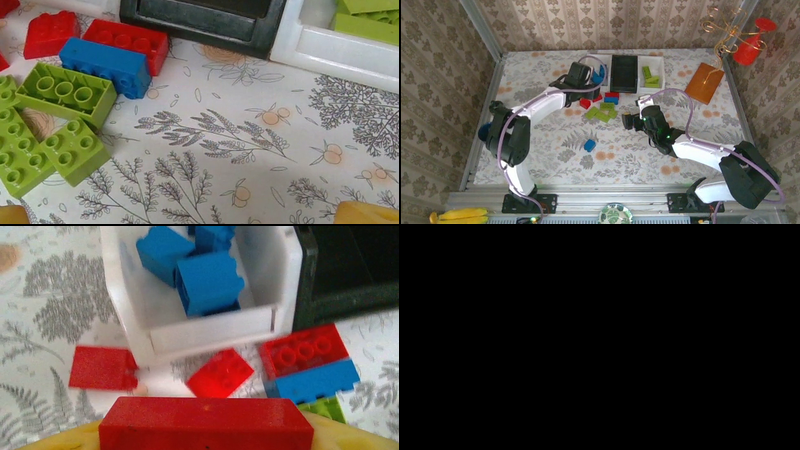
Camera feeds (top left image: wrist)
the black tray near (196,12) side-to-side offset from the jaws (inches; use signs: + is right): +0.5
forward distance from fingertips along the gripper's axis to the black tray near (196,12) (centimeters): 17.2
